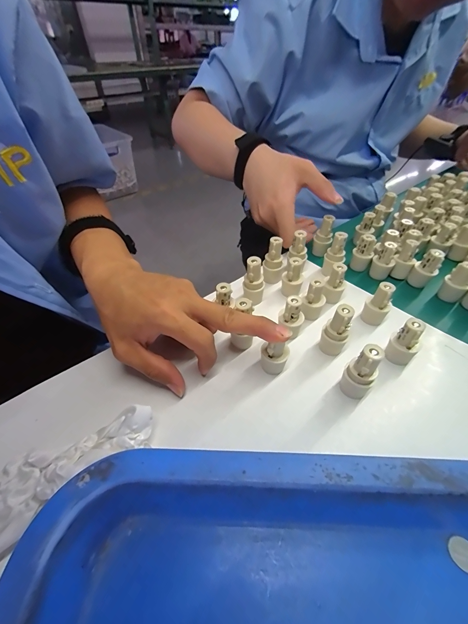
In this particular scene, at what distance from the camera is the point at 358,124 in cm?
49.4

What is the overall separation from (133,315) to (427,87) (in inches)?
28.51

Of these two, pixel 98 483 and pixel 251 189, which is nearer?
pixel 98 483

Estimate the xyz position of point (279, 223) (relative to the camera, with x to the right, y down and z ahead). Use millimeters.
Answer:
(57, -113, 339)

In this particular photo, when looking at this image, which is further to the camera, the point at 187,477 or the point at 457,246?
the point at 457,246

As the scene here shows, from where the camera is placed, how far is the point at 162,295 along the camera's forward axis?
20.5 cm

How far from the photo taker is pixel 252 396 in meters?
0.219

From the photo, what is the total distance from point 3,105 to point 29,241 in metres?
0.101

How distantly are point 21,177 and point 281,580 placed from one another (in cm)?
31.1

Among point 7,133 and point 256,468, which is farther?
point 7,133

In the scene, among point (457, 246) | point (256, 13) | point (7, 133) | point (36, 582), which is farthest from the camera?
point (256, 13)

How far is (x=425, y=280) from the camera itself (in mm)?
307

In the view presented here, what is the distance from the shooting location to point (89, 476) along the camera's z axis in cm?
13.9

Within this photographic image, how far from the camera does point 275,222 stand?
0.342 m

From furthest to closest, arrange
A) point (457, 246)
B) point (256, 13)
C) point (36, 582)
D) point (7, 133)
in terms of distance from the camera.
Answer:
1. point (256, 13)
2. point (457, 246)
3. point (7, 133)
4. point (36, 582)

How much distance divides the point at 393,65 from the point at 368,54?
5.4cm

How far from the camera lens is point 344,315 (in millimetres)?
213

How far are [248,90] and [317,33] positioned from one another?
0.416ft

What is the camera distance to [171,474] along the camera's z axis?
14.0cm

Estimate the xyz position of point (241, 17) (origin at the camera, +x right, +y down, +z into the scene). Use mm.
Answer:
(12, -451, 408)

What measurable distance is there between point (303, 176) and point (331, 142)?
0.831 ft

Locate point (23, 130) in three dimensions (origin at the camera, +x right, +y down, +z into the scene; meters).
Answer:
(-0.147, -0.126, 0.186)

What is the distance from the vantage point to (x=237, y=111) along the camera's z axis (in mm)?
464
